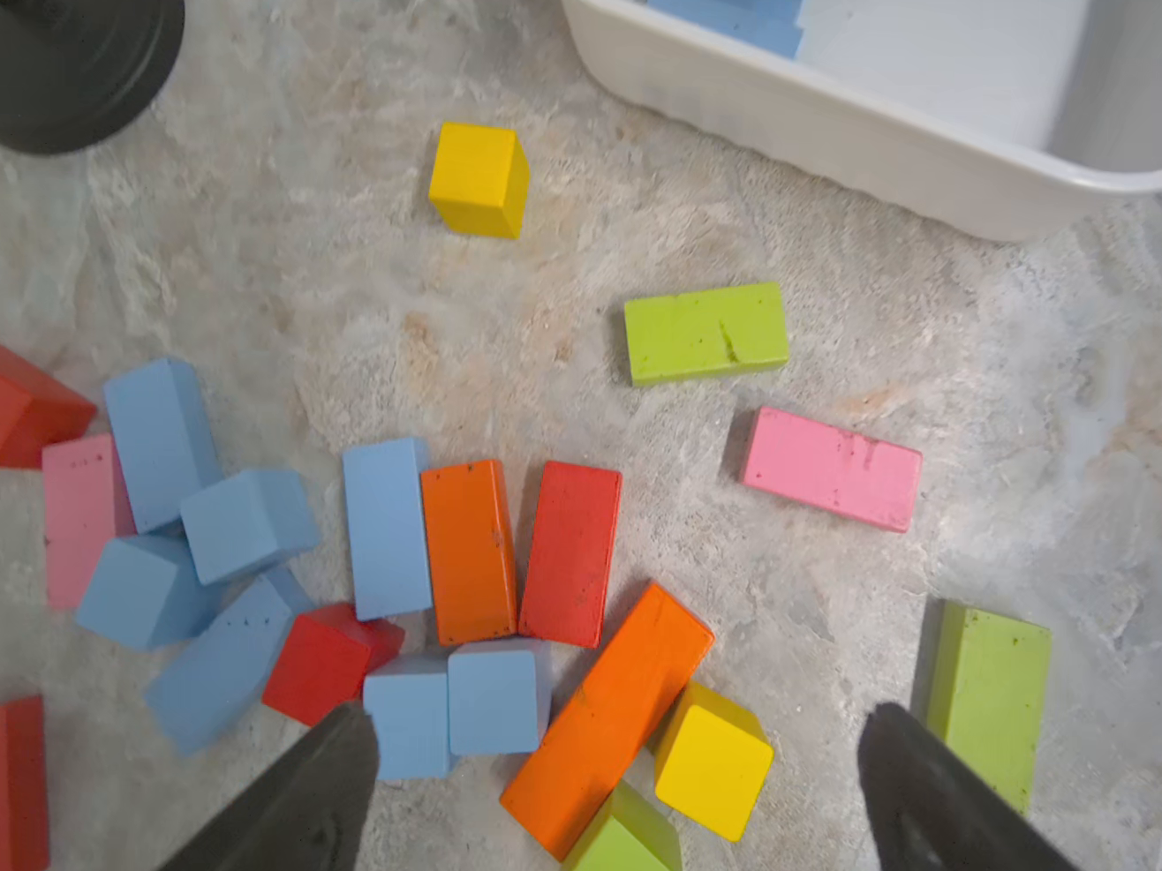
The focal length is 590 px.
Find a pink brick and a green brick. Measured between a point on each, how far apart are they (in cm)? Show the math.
Pink brick: at (831, 469), depth ≈ 21.0 cm
Green brick: at (703, 332), depth ≈ 22.0 cm
Difference in the image plane ≈ 6.4 cm
Depth difference = 22.0 − 21.0 = 1.0 cm
Straight-line distance = √(difference in the image plane² + depth difference²) = √(6.4² + 1.0²) = 6.5 cm
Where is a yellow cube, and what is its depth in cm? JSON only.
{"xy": [479, 181], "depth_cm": 21.8}
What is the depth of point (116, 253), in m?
0.253
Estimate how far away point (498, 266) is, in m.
0.243
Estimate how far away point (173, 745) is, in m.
0.221
